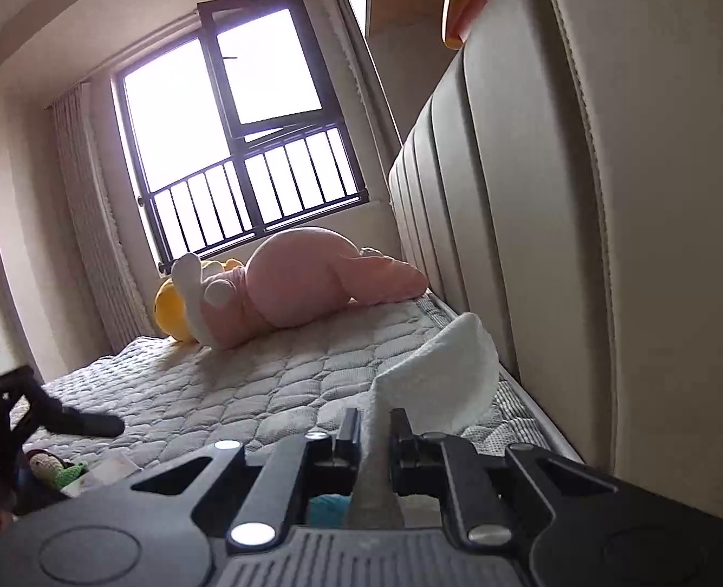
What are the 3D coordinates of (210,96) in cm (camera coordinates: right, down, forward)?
(-93.6, -124.3, 217.3)

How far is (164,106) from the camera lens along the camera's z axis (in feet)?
7.174

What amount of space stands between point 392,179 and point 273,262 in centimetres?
59.6

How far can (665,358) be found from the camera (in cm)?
13.0

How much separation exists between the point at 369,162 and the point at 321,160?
30.0cm

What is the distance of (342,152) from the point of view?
2.230m

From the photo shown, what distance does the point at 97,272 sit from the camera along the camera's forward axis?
2.146 metres

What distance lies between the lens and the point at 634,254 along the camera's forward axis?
14.3cm

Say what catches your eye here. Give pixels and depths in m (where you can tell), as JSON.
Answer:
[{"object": "mattress", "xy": [241, 385], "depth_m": 0.584}, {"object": "window", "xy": [241, 137]}]

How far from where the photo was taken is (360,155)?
6.982 ft

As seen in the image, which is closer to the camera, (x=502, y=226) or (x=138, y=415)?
(x=502, y=226)

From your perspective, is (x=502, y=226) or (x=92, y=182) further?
(x=92, y=182)

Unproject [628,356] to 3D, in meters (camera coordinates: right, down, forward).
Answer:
(0.127, 0.028, 0.160)

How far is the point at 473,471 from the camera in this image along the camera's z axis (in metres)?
0.072

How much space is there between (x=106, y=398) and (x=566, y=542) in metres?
1.005

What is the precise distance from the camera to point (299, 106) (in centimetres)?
211.5

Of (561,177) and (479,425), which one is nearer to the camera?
(561,177)

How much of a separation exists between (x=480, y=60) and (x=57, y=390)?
161.9 centimetres
